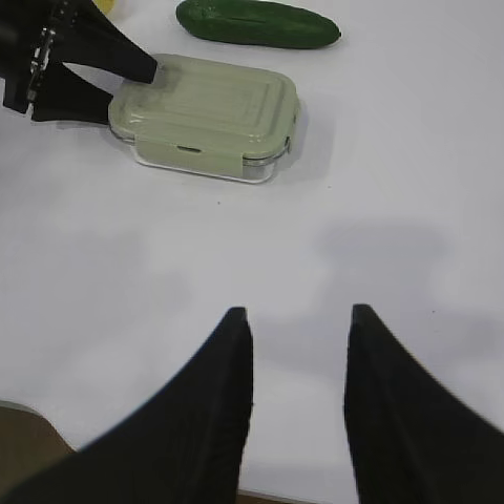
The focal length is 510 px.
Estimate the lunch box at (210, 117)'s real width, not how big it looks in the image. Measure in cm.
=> 10.4 cm.
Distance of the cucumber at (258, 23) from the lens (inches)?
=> 21.2 in.
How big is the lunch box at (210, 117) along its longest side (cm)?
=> 15.0 cm.
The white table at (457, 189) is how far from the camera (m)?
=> 0.460 m.
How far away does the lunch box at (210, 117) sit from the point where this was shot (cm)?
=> 41.7 cm.
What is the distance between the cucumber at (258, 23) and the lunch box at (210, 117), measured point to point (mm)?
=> 175 mm.
